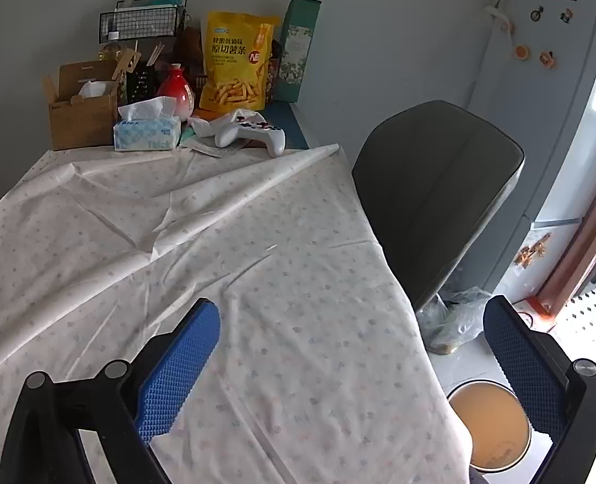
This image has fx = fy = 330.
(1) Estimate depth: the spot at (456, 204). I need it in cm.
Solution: Maybe 63.6 centimeters.
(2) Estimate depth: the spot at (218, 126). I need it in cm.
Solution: Maybe 69.2 centimeters.
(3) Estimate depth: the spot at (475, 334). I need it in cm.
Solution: Maybe 110.2 centimeters.
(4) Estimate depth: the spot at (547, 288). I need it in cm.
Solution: Maybe 124.1 centimeters.
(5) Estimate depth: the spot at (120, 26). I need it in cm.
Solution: Maybe 70.2 centimeters.
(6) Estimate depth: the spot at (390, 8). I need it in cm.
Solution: Maybe 89.6 centimeters.
